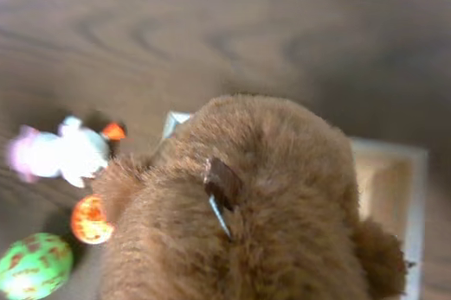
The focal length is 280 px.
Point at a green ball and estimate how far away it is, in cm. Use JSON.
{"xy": [34, 266], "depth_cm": 27.1}
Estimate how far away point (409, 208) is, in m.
0.185
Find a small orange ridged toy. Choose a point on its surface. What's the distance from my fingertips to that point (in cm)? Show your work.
Where the fingertips would meet: at (227, 257), depth ≈ 9.5 cm
Small orange ridged toy: at (91, 228), depth ≈ 30.1 cm
Forward = object depth - fingertip depth = 30.1 - 9.5 = 20.6 cm
Right of the fingertips ≈ -14.8 cm
Down from the fingertips ≈ 4.5 cm
Distance = sqrt(forward^2 + right^2 + down^2) = sqrt(20.6^2 + (-14.8)^2 + 4.5^2) = 25.8 cm
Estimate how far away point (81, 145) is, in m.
0.304
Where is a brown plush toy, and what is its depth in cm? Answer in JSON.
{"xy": [190, 243], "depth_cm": 7.3}
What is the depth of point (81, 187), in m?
0.322
